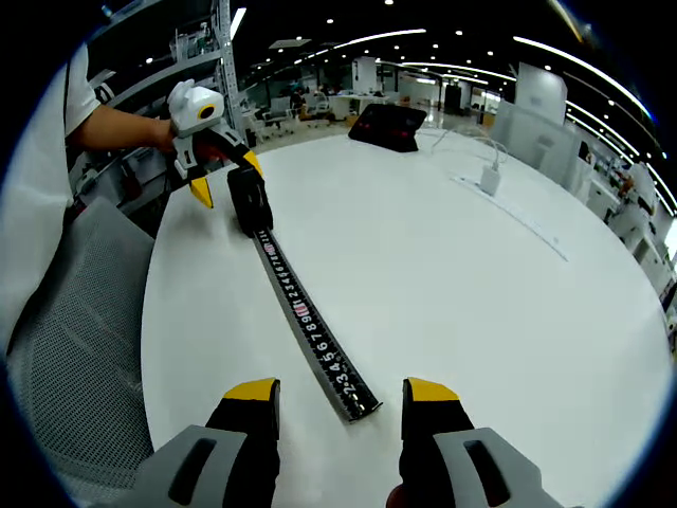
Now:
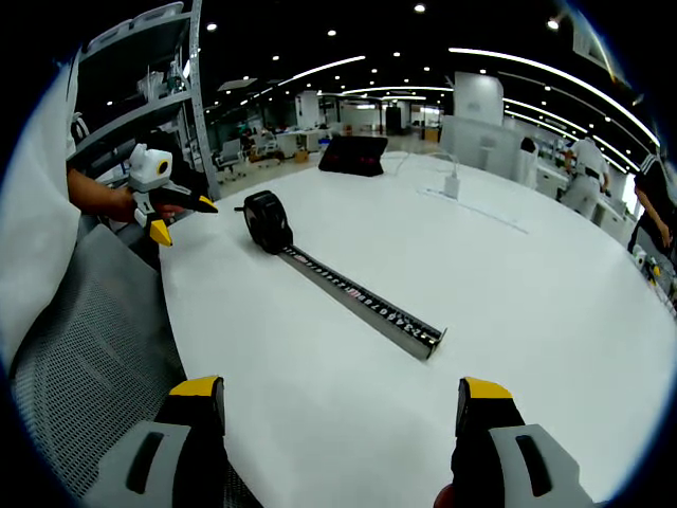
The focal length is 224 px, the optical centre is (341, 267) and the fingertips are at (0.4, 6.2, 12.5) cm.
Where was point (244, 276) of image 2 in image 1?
[216, 259]
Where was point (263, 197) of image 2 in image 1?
[248, 171]
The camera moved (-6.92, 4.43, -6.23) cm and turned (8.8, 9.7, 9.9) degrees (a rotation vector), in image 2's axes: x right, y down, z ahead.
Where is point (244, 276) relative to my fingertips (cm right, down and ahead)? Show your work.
Match in image 1: (216, 259)
Lens distortion: too large to triangulate
Estimated depth ≈ 28.6 cm
Right of the camera ≈ -13.2 cm
Down from the camera ≈ 1.2 cm
Offset = (right, down, depth) - fingertips = (-13.2, 1.2, 28.6) - (0.4, 6.2, 12.5) = (-13.6, -5.0, 16.1) cm
Would closing now pinch that exact spot? no
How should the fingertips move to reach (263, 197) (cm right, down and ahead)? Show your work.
Match in image 1: (248, 171)
Lens distortion: too large to triangulate
Estimated depth ≈ 29.9 cm
Right of the camera ≈ -11.2 cm
Down from the camera ≈ -10.2 cm
Offset = (right, down, depth) - fingertips = (-11.2, -10.2, 29.9) - (0.4, 6.2, 12.5) = (-11.6, -16.4, 17.4) cm
Would closing now pinch that exact spot? no
